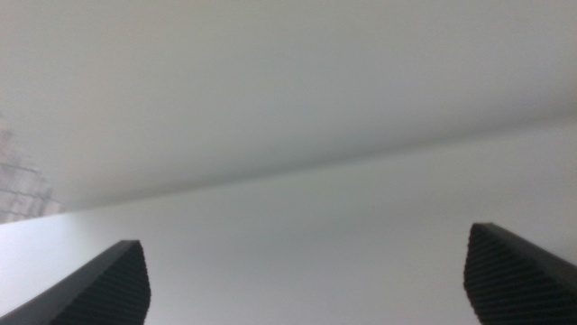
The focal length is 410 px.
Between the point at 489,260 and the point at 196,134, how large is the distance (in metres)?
0.536

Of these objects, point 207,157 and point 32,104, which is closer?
point 32,104

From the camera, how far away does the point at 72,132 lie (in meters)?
0.559

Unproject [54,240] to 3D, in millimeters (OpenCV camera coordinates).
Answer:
(-317, 101, 546)

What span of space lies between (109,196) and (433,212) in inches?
18.63

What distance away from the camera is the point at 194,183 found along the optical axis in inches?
25.26

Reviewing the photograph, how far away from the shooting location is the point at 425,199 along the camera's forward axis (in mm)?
538

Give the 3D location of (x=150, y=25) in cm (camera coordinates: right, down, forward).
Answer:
(-17.0, -16.5, 48.8)

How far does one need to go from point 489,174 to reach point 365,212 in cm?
18.7

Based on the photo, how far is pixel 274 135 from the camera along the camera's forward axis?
2.009 ft

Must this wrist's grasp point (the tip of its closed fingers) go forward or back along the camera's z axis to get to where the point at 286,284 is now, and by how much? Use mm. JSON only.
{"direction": "forward", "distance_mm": 339}

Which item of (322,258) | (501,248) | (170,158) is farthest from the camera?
(170,158)

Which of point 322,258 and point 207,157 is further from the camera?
point 207,157

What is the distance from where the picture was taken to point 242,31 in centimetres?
50.7

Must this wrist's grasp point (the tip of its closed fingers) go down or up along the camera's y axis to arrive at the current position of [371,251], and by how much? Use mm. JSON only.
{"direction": "down", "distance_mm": 73}

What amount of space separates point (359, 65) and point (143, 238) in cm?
36.9

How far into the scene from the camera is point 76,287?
0.086m

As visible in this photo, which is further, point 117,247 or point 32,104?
point 32,104

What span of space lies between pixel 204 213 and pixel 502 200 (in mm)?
394

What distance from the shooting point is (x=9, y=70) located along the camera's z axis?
49.4cm

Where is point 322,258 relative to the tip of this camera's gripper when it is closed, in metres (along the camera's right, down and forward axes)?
(0.031, 0.082, 0.360)

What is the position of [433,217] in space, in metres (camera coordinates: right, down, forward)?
(0.176, 0.066, 0.513)

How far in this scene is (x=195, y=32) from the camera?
1.642 feet

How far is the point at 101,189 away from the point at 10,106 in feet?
0.543

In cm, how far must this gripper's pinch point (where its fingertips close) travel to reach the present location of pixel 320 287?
35.0

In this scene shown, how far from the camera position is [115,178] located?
2.021ft

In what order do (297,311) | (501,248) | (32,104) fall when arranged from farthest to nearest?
(32,104) → (297,311) → (501,248)
